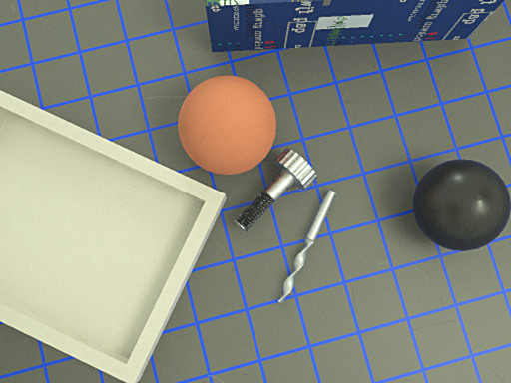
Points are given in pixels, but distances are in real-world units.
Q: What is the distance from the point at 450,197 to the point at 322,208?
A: approx. 6 cm
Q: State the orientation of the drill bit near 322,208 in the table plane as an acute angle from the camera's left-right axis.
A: approx. 64°
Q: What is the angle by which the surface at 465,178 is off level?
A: approx. 29°
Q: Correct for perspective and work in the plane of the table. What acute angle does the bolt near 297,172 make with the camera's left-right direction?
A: approx. 46°
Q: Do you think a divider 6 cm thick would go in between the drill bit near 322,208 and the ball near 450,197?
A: no
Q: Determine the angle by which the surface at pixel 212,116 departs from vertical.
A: approx. 74°
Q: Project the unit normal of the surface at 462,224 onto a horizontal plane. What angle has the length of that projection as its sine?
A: approx. 37°
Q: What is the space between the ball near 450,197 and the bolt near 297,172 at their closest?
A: approx. 4 cm
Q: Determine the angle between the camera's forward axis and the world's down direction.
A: approx. 9°
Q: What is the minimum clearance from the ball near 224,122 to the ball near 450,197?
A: approx. 7 cm
